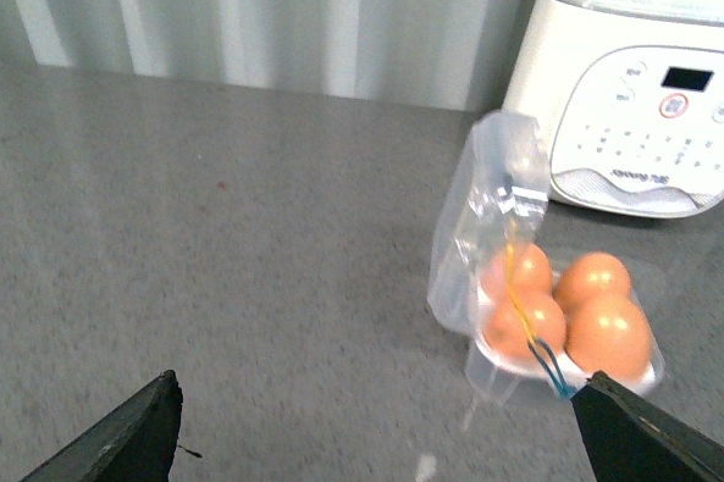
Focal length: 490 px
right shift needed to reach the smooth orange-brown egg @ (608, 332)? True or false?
True.
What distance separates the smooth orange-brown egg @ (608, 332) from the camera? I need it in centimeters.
That's 24.5cm.
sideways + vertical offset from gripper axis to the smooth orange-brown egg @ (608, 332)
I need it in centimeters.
Shift 13.1cm to the right and 7.3cm down.
